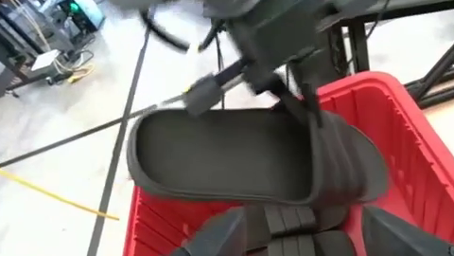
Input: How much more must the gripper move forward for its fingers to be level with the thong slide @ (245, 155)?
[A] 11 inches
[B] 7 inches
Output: [B] 7 inches
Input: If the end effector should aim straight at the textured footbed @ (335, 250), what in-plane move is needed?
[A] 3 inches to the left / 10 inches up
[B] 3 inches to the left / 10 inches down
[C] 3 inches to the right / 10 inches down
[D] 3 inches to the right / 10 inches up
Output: [C] 3 inches to the right / 10 inches down
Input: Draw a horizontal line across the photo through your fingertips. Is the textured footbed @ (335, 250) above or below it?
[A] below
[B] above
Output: [A] below
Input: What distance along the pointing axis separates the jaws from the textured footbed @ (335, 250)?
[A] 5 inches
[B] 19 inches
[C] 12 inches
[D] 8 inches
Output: [C] 12 inches
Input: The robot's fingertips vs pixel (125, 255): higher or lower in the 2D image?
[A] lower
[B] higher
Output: [B] higher
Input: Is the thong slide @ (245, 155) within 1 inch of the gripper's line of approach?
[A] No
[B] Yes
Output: [A] No
